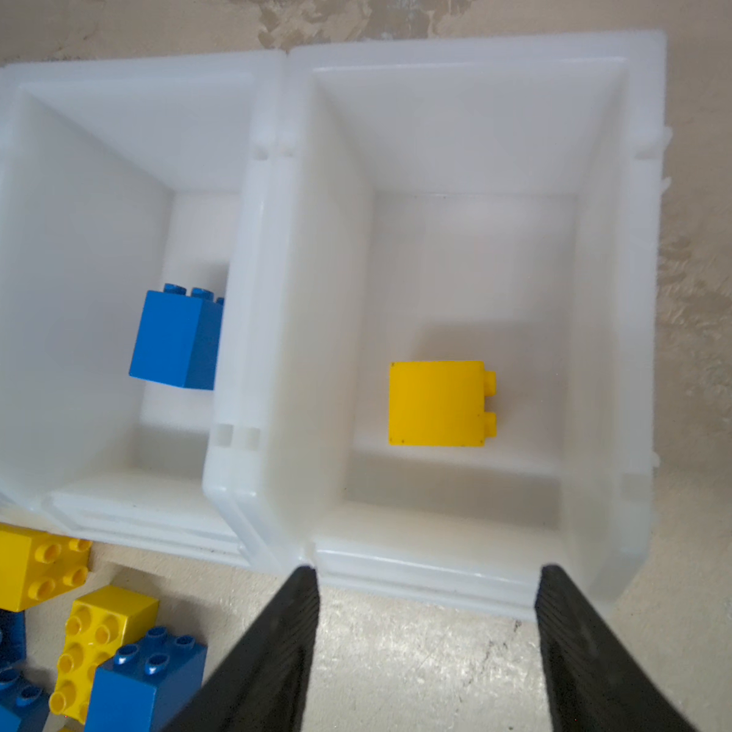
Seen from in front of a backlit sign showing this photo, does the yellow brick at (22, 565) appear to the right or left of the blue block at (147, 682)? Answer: Left
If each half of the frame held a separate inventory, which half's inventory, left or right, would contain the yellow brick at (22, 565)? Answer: Left
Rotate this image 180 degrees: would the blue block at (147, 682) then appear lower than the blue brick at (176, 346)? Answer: No
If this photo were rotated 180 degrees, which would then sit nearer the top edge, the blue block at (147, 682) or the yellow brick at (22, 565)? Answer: The blue block
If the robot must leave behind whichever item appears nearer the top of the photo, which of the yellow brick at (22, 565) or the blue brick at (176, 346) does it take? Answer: The yellow brick
